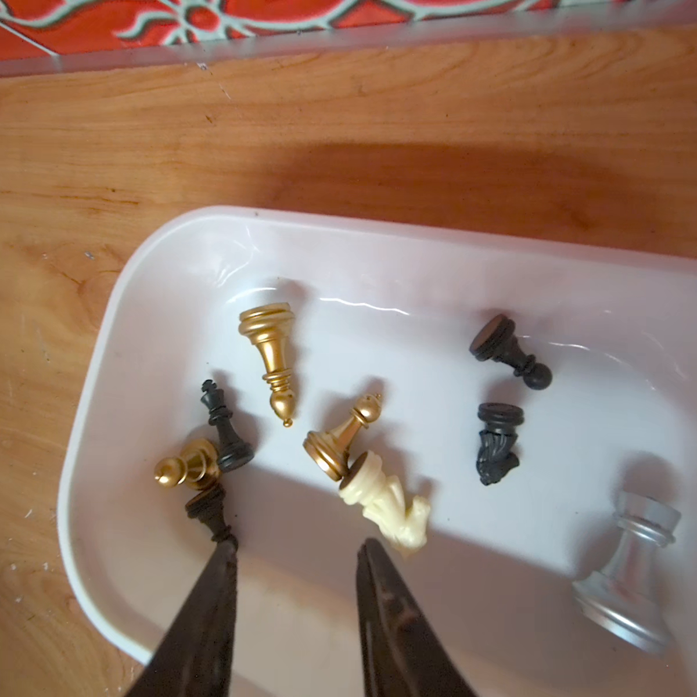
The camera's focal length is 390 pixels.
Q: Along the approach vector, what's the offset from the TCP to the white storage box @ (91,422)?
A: 7.3cm ahead.
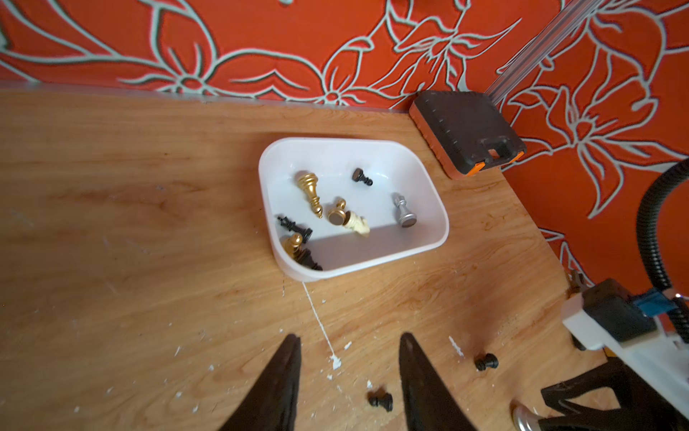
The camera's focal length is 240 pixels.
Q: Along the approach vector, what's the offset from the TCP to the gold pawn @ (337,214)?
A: 22.0cm ahead.
